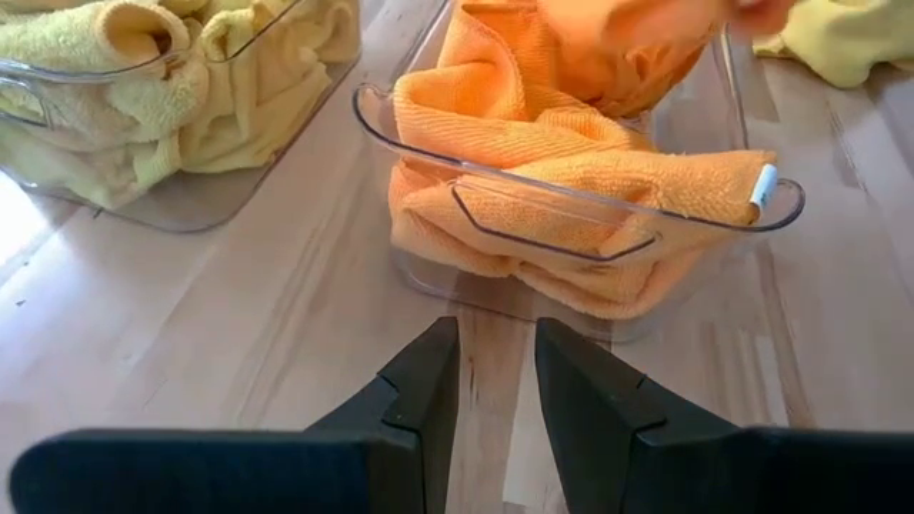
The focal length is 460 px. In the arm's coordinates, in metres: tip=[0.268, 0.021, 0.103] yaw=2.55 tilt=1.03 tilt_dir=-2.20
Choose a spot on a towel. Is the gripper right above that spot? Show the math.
Towel: at (477, 102)
Spot straight below the gripper: (468, 474)
Offset right in the image ≈ 0.000 m
Offset up in the image ≈ 0.141 m
Image right, in the arm's axes = (cos(yaw), sin(yaw)) = (cos(2.55), sin(2.55)) = (-0.830, 0.558)
Image up, in the arm's axes = (-sin(yaw), cos(yaw)) = (-0.558, -0.830)
Move = offset right * image right + offset up * image up = 0.000 * (-0.830, 0.558) + 0.141 * (-0.558, -0.830) = (-0.079, -0.117) m
Target = tip + move = (0.268, 0.021) + (-0.079, -0.117) = (0.189, -0.096) m
Length of the move = sqrt((-0.079)^2 + (-0.117)^2) = 0.141 m
Lined up (within 0.02 m)? 0.141 >= 0.02, so no
